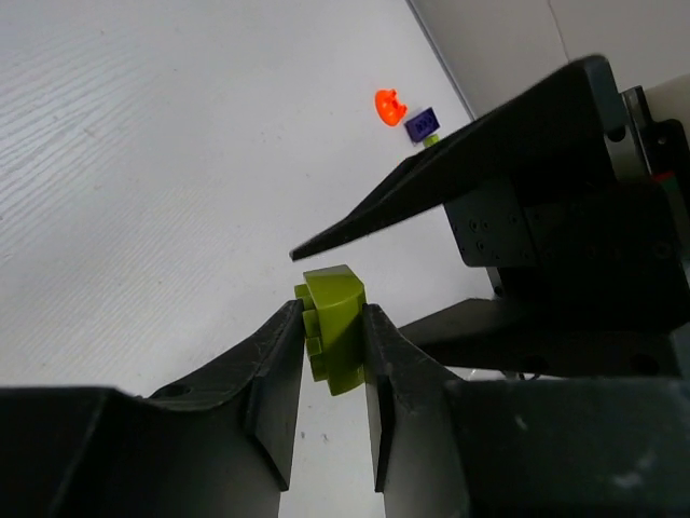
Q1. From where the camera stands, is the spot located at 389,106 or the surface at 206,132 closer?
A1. the surface at 206,132

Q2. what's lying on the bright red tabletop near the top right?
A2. the tabletop is pale grey, with a few small colourful pieces on it

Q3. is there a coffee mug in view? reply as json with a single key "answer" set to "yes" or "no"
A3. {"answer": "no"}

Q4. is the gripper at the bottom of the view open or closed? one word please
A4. closed

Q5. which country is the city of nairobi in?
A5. kenya

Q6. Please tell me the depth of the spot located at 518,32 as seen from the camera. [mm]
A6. 637 mm.

